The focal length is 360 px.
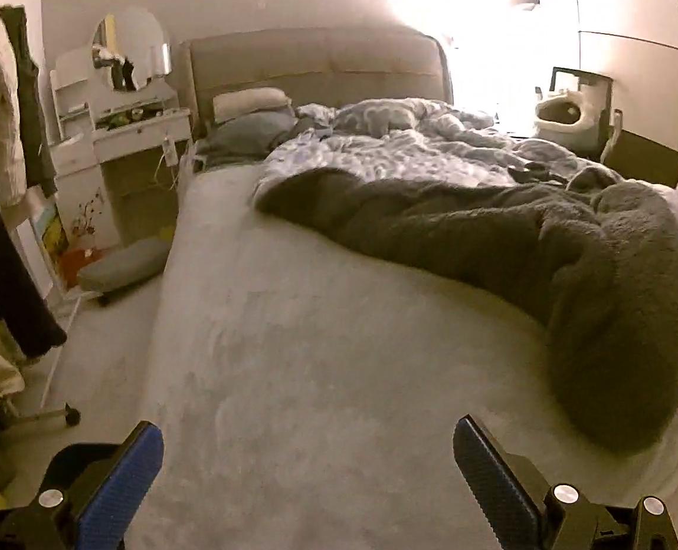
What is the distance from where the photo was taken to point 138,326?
1.136m

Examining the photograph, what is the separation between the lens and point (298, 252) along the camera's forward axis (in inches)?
22.26

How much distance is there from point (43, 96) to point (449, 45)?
2.417m

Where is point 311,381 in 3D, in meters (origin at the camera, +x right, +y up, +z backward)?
(-0.025, -0.098, -0.325)

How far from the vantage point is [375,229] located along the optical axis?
53.3 centimetres

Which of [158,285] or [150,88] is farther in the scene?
[150,88]

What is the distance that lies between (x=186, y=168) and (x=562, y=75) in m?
2.189

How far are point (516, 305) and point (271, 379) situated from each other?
0.972 ft

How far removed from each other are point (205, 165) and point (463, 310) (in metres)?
1.104

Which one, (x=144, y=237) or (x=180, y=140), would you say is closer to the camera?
(x=180, y=140)

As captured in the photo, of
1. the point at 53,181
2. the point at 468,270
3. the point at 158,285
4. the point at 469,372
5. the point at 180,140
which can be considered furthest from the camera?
the point at 180,140

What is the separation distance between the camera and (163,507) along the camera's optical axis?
206 millimetres

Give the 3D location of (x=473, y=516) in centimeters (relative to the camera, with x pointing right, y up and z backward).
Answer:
(9.8, -16.3, -19.8)

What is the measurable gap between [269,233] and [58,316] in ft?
3.835

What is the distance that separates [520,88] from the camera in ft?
6.349

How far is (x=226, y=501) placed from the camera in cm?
21.5

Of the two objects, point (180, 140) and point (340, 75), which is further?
point (340, 75)

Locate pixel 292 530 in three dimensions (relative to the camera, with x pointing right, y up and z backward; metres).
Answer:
(-0.028, -0.169, -0.196)

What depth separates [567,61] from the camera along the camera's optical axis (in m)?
1.630

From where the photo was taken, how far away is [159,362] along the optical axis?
36.7 cm

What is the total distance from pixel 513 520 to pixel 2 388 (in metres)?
0.833

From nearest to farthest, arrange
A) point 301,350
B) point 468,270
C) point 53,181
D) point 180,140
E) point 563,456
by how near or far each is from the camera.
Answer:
point 563,456 → point 301,350 → point 468,270 → point 53,181 → point 180,140

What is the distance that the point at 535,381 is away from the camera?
0.993ft
